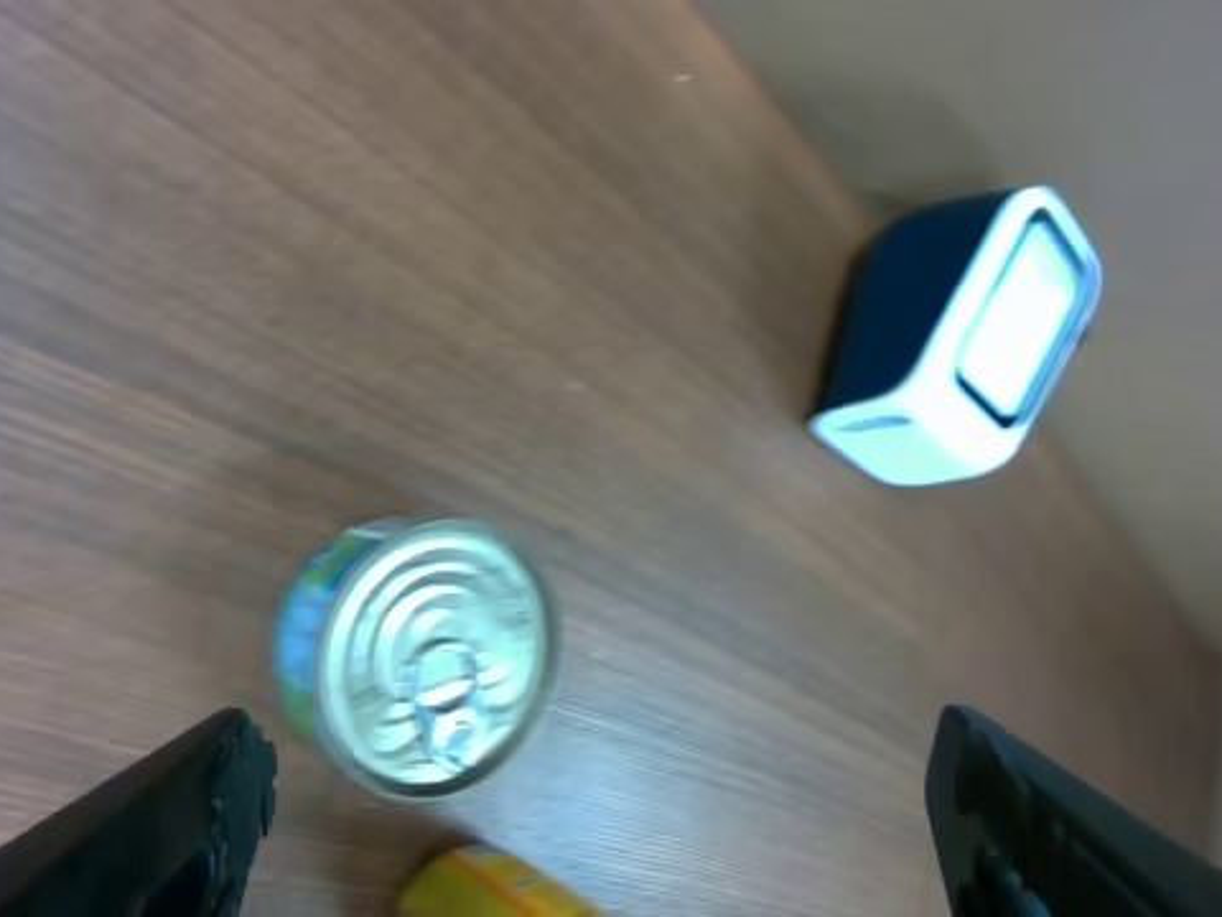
the metal can seen at (421, 622) real width: 8cm
range to the metal can seen at (421, 622): 22cm
